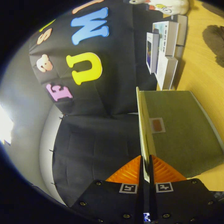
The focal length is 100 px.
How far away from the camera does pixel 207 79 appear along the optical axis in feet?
0.51

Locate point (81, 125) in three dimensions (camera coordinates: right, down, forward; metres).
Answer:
(-0.383, 0.183, 1.205)

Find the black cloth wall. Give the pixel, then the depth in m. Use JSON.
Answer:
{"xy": [100, 140], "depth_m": 1.020}

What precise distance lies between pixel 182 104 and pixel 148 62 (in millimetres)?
392

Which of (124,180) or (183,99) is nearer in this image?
(124,180)

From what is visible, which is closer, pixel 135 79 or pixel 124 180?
pixel 124 180

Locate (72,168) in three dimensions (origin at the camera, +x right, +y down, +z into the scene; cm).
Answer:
(-48.0, 64.8, 86.2)

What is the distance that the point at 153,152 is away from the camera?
147mm

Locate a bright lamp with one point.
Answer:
(3, 124)

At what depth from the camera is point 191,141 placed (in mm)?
138

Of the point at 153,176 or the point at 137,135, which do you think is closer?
the point at 153,176

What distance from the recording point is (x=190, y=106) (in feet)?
0.64

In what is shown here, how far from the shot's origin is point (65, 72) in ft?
2.79

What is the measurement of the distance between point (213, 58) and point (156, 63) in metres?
0.30

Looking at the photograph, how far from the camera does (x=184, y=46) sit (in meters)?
0.21

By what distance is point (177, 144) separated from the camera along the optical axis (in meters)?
0.14

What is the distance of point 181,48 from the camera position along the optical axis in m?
0.22

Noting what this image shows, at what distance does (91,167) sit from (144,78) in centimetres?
103.8

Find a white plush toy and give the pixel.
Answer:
(167, 5)

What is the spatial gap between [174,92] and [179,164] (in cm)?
22.0
